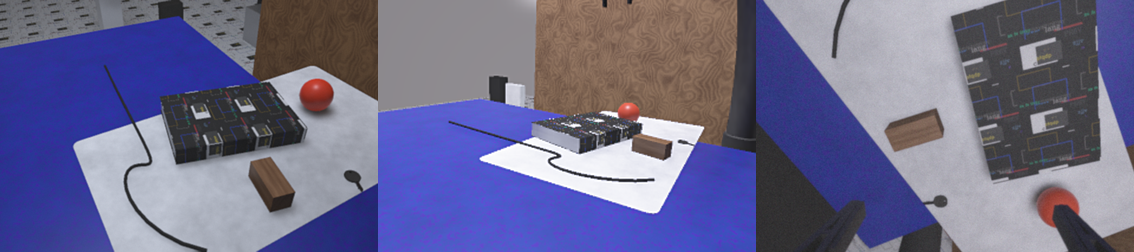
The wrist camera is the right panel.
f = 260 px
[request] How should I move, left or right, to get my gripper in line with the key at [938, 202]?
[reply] Left
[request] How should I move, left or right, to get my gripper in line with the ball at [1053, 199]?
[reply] Right
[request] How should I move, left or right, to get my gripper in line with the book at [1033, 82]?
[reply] Right
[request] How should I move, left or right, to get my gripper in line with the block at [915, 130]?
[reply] Left
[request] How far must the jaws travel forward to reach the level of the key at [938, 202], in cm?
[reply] 31.2 cm
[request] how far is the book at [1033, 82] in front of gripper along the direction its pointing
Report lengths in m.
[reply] 0.265 m
